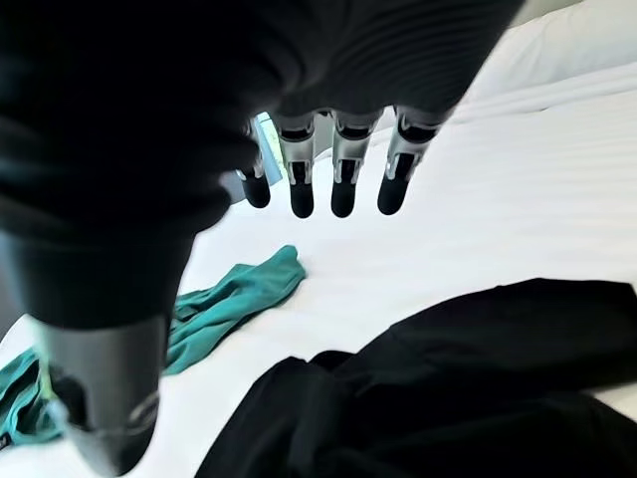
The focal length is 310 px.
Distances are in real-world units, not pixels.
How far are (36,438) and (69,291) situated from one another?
437 mm

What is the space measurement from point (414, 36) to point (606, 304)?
0.221 m

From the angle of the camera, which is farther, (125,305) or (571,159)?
(571,159)

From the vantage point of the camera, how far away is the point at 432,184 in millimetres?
575

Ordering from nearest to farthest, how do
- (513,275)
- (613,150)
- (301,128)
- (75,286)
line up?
(75,286)
(301,128)
(513,275)
(613,150)

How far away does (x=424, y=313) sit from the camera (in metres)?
0.249

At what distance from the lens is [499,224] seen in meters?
0.406

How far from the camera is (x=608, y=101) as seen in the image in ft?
1.943

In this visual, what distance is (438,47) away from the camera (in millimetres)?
87

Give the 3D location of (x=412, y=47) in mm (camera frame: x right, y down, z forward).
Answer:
(30, -57, 86)

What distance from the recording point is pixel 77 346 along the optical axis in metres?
0.077

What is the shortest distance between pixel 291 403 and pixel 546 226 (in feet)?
1.176

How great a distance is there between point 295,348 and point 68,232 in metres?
0.308

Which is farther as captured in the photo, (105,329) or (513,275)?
(513,275)

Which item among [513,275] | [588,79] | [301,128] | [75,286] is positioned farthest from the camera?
[588,79]

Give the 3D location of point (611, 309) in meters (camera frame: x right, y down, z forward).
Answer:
(0.194, 0.035, 0.196)

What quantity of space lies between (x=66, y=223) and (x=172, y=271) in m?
0.025

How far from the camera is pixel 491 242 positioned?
1.250 ft

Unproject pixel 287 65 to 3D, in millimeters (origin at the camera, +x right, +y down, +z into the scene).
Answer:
(-4, -43, 73)

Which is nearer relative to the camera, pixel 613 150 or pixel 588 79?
pixel 613 150

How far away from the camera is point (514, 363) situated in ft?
0.619

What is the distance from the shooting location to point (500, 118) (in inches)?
28.81

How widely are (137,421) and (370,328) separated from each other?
0.268 m
